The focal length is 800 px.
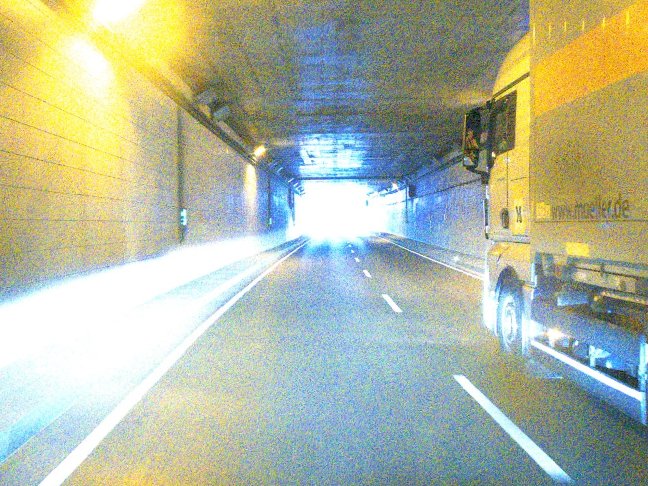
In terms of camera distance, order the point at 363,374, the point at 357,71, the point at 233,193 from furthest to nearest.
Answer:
the point at 233,193 > the point at 357,71 > the point at 363,374

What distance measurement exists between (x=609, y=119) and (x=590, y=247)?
95 cm

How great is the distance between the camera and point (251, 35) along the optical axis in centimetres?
1393

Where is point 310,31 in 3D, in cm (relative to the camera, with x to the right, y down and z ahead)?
(-24, -347, 1371)

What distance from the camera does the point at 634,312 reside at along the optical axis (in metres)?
6.11

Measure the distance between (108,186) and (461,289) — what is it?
9940mm

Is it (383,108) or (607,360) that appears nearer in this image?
(607,360)

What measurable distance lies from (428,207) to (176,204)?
32.0 metres

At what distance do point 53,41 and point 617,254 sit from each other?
622 centimetres

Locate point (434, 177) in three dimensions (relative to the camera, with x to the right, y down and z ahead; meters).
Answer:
(6.03, -3.41, 43.95)

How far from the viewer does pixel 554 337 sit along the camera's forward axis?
24.5 feet

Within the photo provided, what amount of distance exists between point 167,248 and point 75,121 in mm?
6031

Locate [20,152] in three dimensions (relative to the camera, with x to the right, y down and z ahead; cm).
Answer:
(-290, -82, 758)

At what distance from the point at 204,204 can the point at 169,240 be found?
491cm

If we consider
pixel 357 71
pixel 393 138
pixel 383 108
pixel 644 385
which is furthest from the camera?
pixel 393 138

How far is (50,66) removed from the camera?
846 cm

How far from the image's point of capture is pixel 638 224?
534 cm

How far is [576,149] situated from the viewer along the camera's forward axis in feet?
21.5

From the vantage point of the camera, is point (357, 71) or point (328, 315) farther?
point (357, 71)

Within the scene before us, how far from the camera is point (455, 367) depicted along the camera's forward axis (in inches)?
337

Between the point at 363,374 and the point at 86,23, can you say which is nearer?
the point at 363,374

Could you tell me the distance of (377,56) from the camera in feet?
52.4

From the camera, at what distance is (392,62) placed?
55.1 ft
